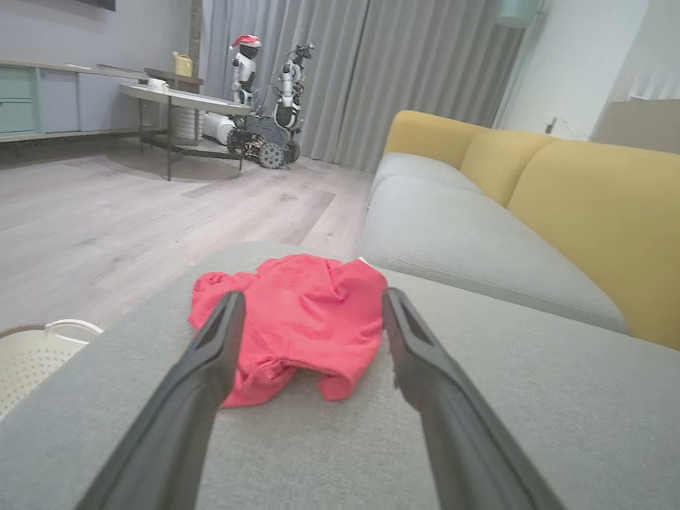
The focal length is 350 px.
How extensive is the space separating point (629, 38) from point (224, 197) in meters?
2.072

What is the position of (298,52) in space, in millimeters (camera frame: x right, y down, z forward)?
(-330, -1606, 2776)

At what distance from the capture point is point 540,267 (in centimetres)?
82.2

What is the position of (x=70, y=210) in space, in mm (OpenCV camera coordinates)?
(-1091, -185, 1308)

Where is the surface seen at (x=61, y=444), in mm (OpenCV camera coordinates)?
(-192, 131, 212)

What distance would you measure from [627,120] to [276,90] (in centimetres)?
235.9

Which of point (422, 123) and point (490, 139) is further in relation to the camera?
point (422, 123)

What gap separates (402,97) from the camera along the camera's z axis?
3.520 meters

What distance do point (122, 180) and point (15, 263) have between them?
3.167 feet

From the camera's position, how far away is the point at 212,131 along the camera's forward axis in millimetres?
3293

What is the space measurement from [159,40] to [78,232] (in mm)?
2328

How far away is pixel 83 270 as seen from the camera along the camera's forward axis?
972 millimetres

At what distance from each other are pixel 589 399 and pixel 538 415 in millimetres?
83

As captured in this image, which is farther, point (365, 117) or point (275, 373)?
point (365, 117)

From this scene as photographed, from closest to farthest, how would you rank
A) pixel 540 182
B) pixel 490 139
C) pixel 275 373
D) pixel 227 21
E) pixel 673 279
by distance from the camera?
pixel 275 373
pixel 673 279
pixel 540 182
pixel 490 139
pixel 227 21

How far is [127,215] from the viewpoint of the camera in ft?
4.560

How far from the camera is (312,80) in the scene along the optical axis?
3.554m

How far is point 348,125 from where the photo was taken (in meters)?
3.671

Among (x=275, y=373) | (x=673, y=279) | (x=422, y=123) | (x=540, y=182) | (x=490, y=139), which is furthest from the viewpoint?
(x=422, y=123)

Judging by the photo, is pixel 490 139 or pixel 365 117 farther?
pixel 365 117

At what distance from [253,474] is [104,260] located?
1.100 meters

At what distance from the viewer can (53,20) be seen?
1.842 metres

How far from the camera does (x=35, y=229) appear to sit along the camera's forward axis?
1115mm
